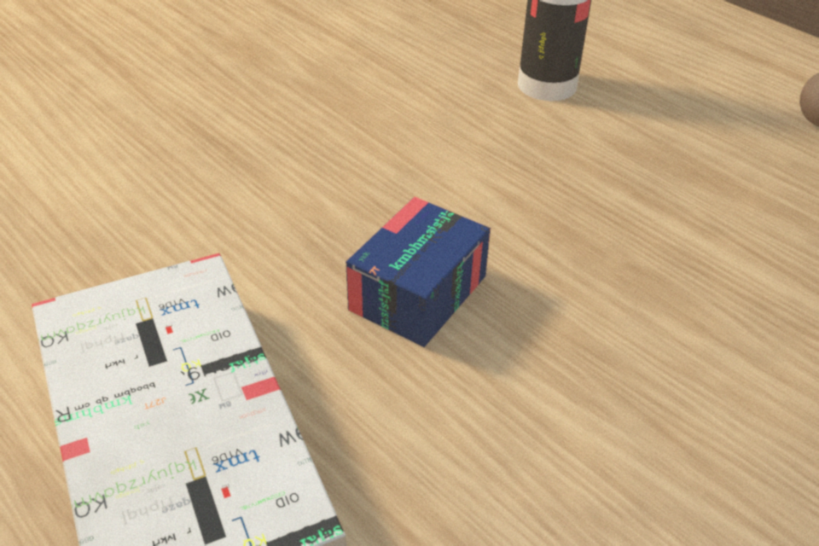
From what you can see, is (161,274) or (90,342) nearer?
(90,342)

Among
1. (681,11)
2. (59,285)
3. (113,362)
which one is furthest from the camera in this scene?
(681,11)

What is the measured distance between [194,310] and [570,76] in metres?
0.341

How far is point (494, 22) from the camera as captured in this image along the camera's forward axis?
726 millimetres

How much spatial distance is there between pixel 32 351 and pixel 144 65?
0.961 ft

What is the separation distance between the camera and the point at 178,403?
15.06 inches

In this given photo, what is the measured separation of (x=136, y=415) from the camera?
0.378 metres

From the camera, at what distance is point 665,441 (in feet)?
1.366

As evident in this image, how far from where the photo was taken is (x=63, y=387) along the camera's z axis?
38.8cm

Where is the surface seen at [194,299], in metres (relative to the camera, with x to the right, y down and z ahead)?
(-0.106, 0.013, 0.430)

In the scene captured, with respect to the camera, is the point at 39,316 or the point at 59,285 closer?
the point at 39,316

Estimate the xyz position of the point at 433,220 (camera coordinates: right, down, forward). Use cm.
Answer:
(1.3, -2.9, 47.6)

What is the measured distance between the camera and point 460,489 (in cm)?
39.5

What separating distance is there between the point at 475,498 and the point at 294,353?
12.4 centimetres

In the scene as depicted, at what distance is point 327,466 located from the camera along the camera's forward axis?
1.323ft

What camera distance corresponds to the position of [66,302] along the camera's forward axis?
0.427m

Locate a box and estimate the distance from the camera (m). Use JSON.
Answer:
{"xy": [417, 270], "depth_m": 0.446}

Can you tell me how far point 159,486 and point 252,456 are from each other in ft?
0.127
